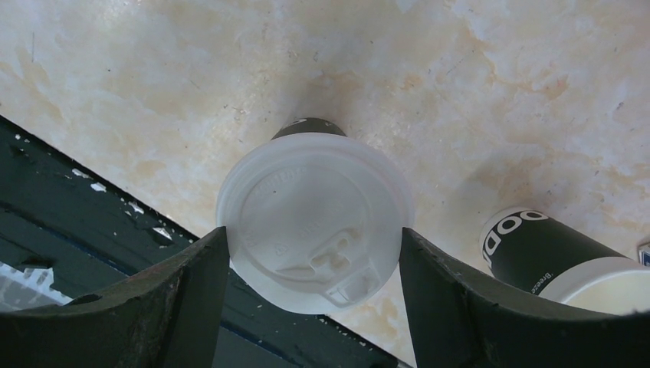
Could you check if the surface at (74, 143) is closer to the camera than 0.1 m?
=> Nope
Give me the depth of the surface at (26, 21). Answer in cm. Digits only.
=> 22.0
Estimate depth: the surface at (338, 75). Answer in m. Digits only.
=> 0.242
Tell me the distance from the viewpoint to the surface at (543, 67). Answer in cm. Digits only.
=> 24.5
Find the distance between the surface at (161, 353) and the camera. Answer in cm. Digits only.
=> 7.8
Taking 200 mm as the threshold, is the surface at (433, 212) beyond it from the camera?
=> Yep
